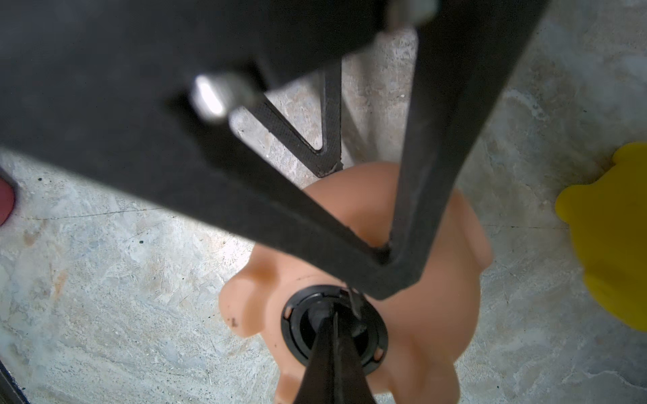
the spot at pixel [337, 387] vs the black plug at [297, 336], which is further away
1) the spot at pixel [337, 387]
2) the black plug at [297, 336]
2
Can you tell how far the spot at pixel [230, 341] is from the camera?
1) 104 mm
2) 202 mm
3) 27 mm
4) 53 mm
2
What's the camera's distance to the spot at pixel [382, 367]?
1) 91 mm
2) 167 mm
1
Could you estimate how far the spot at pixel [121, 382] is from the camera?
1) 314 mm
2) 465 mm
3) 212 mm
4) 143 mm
3
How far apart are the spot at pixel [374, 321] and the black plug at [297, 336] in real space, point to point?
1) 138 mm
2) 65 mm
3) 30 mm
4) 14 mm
3
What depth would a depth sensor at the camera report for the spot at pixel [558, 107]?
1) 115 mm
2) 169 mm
2
